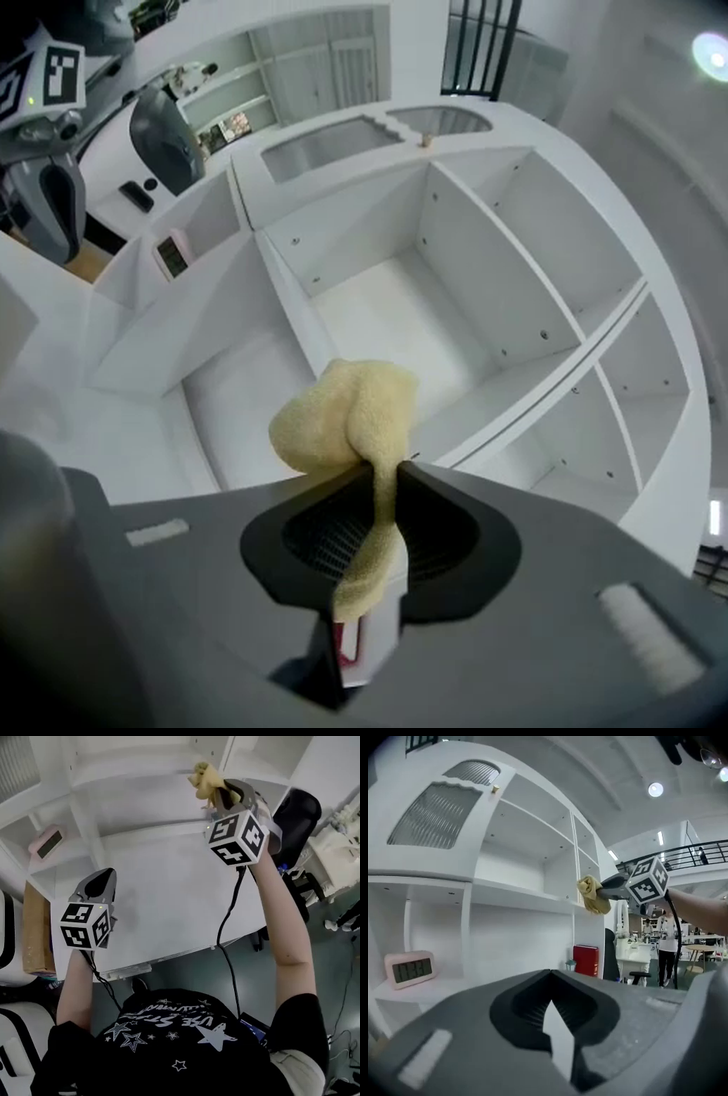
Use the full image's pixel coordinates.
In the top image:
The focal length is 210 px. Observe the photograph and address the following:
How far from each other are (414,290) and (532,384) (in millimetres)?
355

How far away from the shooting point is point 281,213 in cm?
27.3

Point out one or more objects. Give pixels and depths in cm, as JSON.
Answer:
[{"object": "all-white shelf", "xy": [409, 307], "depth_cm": 49.0}]

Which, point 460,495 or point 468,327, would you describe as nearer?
point 460,495

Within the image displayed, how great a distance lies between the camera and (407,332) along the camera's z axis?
482mm

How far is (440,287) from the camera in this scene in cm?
48.9

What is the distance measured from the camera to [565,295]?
1.356 feet

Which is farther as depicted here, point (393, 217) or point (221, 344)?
point (221, 344)

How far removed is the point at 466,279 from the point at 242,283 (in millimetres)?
430

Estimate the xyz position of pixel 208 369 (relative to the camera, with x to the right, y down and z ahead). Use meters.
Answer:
(-0.437, 0.015, 0.548)

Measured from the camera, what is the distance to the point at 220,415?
0.52 m

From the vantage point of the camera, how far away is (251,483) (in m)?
0.48

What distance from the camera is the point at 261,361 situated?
1.749ft

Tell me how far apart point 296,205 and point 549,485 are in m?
0.72

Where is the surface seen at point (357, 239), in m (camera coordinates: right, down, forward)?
(-0.018, -0.254, 0.405)

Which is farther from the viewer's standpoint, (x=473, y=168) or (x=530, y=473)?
(x=530, y=473)

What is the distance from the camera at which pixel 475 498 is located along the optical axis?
6.2cm

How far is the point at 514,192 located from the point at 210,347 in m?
0.87
